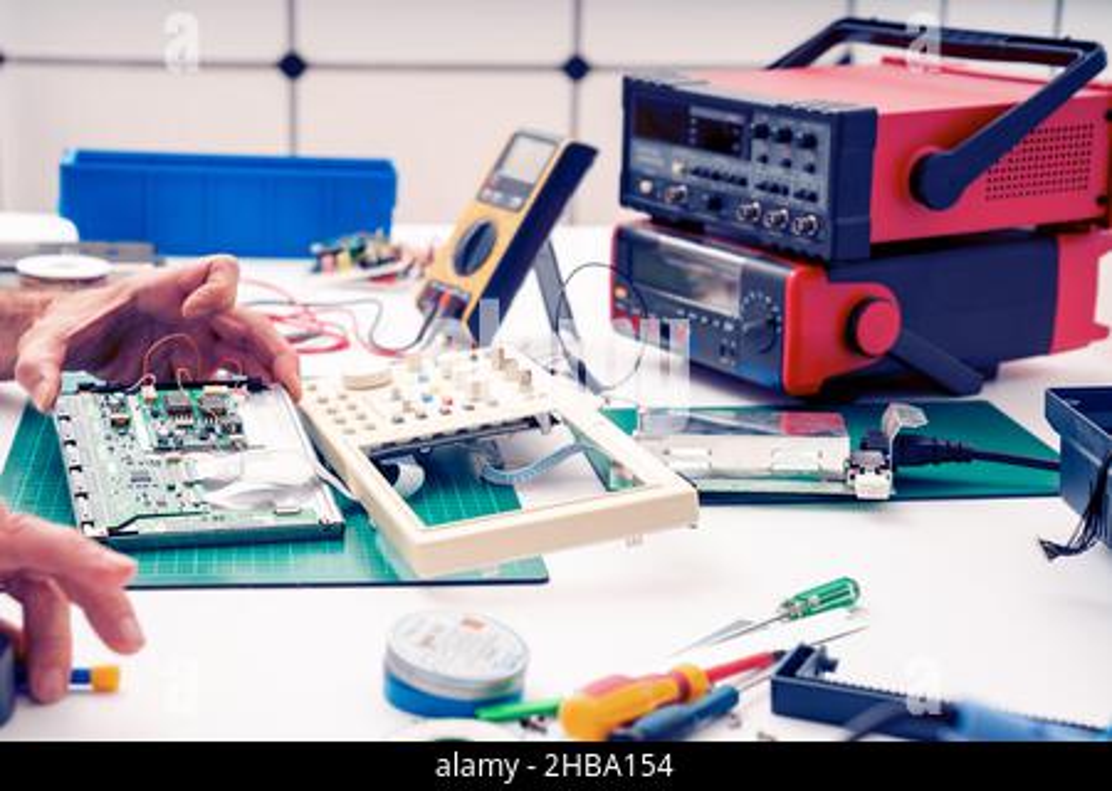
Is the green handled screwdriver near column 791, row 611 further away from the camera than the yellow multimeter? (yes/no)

No.

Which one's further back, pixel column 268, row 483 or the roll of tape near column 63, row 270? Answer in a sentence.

In terms of distance to the camera, between pixel column 268, row 483 and the roll of tape near column 63, row 270 the larger belongs to the roll of tape near column 63, row 270.

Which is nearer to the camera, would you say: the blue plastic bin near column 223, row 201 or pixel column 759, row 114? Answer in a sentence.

Of the blue plastic bin near column 223, row 201 and pixel column 759, row 114, nearest the camera position is pixel column 759, row 114.

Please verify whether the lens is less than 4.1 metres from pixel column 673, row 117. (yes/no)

Yes.

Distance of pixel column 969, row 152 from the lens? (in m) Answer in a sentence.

The image puts pixel column 969, row 152 at a depth of 2.07 metres.

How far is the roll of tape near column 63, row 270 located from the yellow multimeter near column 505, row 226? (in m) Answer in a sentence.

The real-world distance between the roll of tape near column 63, row 270 and the yellow multimeter near column 505, row 226 is approximately 0.37 metres.

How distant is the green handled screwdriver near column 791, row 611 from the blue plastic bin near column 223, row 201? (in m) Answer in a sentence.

The distance separating the blue plastic bin near column 223, row 201 and the green handled screwdriver near column 791, row 611 is roughly 0.99 metres.

